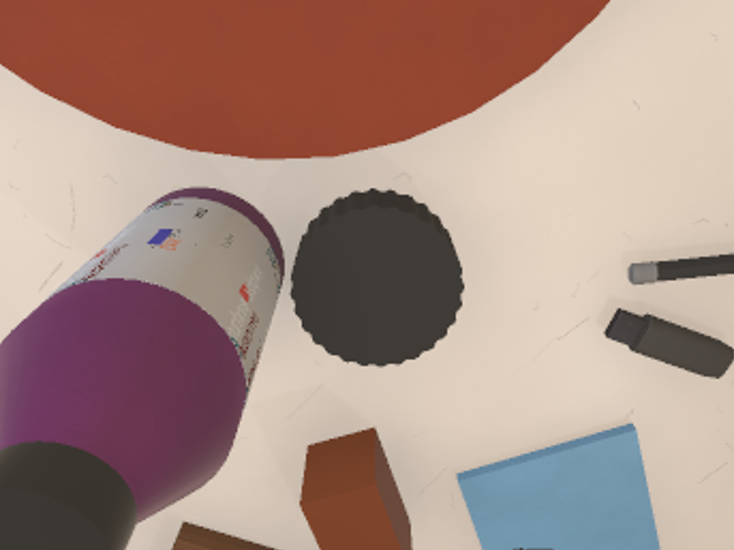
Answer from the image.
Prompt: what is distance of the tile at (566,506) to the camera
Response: 287 millimeters.

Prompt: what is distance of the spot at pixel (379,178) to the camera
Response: 239 millimeters.

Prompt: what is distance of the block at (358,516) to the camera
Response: 247 millimeters.

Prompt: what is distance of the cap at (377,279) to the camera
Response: 228 millimeters.

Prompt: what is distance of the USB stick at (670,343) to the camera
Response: 252 millimeters.

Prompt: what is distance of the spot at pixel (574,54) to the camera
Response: 224 millimeters.

